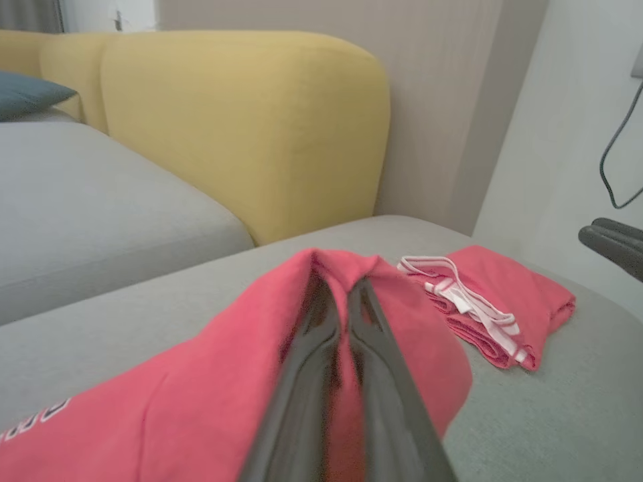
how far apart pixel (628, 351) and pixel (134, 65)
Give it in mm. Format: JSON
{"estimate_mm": 1319}

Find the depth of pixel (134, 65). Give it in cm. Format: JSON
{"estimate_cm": 101.5}

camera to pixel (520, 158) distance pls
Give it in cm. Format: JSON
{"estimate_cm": 79.4}

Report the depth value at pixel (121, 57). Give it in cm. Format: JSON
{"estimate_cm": 109.3}

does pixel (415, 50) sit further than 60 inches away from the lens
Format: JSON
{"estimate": false}

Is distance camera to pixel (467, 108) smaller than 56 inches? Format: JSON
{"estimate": true}

